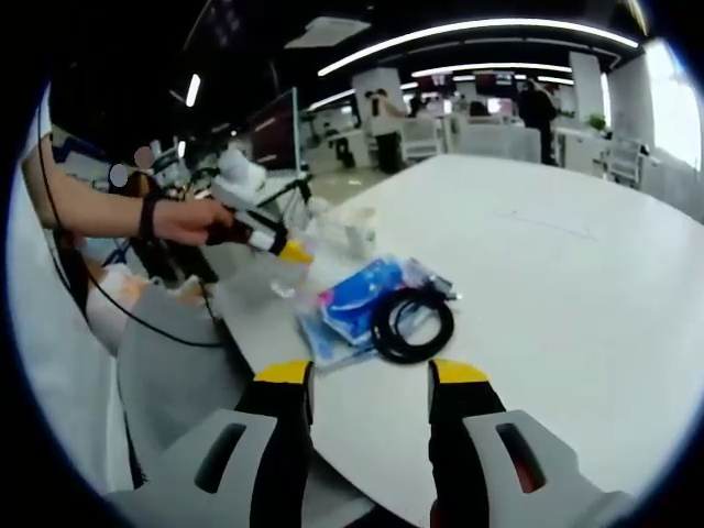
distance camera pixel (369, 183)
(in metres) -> It's roughly 3.432m from the lens.
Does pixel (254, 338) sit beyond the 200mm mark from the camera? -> Yes.
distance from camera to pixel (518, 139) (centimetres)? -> Its depth is about 82.1cm.
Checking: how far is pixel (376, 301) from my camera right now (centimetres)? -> It's about 30.6cm away.
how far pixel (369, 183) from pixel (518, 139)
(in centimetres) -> 275.0cm or so.
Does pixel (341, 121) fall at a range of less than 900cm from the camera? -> Yes.
